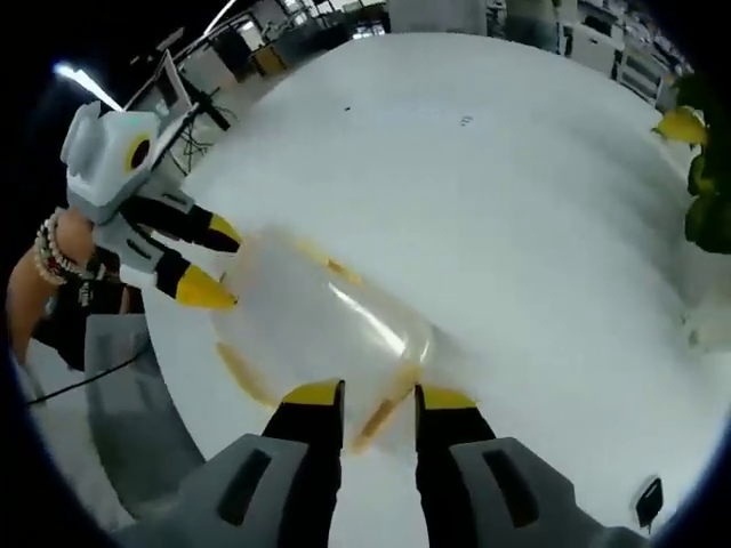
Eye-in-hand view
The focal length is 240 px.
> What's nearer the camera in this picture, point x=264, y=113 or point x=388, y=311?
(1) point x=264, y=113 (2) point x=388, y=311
2
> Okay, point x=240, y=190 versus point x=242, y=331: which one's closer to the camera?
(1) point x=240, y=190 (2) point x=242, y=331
2
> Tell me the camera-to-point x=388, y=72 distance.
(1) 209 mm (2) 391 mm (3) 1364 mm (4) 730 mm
2
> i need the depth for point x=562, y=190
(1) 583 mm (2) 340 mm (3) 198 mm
3
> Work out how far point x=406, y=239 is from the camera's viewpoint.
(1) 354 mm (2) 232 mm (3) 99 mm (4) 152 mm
2
